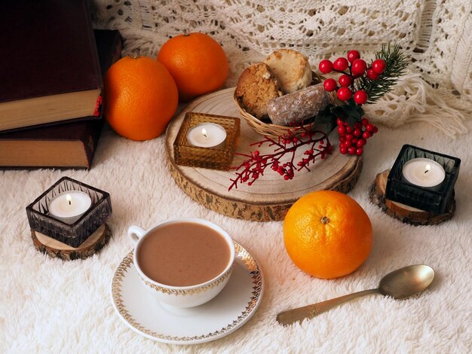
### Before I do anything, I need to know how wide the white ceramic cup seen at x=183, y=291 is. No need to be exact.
9 centimetres, roughly.

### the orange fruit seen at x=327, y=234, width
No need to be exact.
8 centimetres wide.

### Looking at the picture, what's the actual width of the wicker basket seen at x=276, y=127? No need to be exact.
My estimate is 9 centimetres.

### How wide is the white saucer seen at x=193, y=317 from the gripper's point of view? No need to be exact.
Around 13 centimetres, I'd say.

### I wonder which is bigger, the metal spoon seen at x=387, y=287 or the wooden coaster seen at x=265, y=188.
The bigger one is the wooden coaster.

